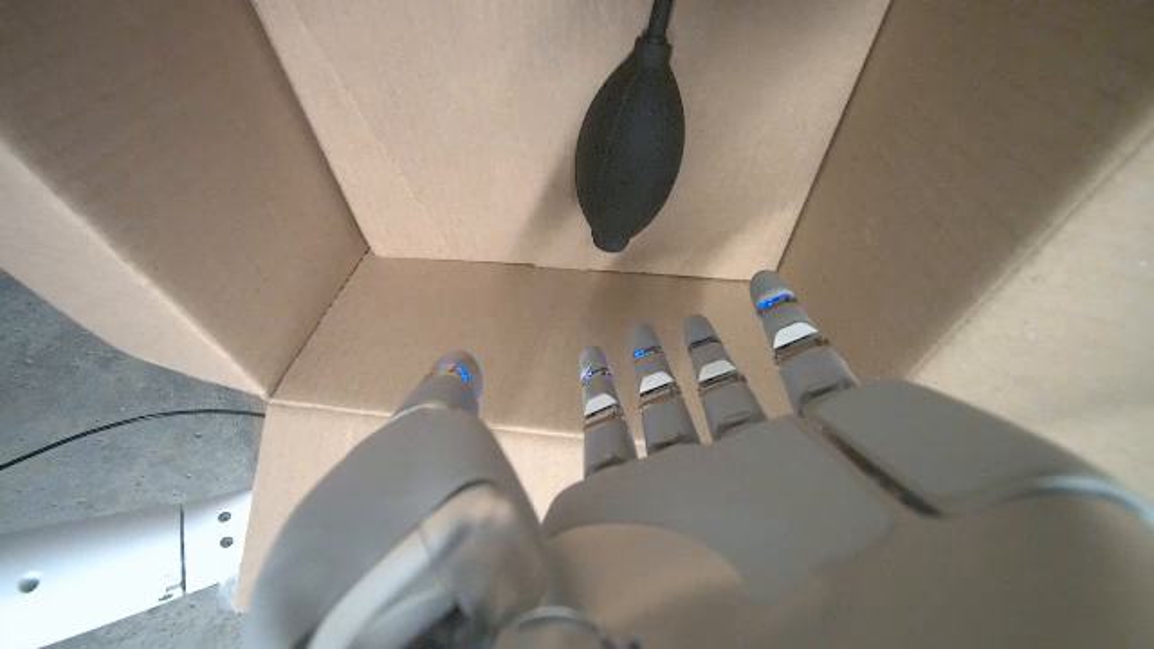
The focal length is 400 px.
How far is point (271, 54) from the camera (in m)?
0.213
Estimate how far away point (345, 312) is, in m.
0.269
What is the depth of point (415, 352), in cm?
24.8
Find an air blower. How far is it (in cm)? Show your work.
Location: (630, 148)
Opposite edges: (583, 121), (683, 129)
Apparent span = √((683 - 583)² + (129 - 121)²) = 100 px
Physical span ≈ 5.0 cm
Depth = focal length × physical span / apparent span = 400 × 5.0 / 100 = 20.0 cm
